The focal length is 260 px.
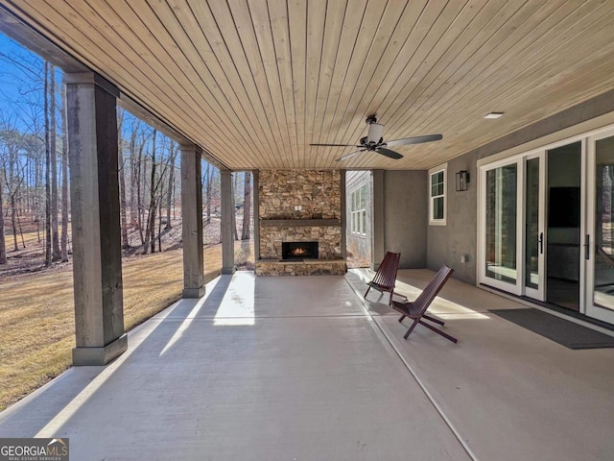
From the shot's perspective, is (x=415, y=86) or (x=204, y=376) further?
(x=415, y=86)

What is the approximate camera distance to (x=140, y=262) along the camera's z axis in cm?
842

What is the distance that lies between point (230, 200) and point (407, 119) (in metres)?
4.86

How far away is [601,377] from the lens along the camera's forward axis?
2262 millimetres

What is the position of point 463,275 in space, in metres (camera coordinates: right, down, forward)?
(3.46, 0.98, 5.84)

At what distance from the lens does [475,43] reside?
7.09ft

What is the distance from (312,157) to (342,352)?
4.27 m

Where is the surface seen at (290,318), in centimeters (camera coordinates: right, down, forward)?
(-24, 125, 377)

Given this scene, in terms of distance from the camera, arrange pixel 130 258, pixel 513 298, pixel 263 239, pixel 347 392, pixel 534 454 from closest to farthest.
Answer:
pixel 534 454 → pixel 347 392 → pixel 513 298 → pixel 263 239 → pixel 130 258

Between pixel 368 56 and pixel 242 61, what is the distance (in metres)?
1.13

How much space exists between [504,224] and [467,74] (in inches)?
127

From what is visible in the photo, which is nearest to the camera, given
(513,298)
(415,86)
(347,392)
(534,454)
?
(534,454)

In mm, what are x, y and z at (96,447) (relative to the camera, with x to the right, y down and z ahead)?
(-1278, 1313, 1605)

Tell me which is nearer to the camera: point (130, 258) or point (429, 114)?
point (429, 114)

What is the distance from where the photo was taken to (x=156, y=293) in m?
5.16

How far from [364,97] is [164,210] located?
10963 millimetres

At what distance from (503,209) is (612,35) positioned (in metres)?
3.15

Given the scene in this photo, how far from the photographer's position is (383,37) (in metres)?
2.09

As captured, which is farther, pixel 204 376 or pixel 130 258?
pixel 130 258

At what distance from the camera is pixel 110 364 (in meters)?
2.57

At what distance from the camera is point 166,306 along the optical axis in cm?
433

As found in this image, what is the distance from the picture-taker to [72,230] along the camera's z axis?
2.48 meters

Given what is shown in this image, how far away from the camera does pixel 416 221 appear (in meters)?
7.34
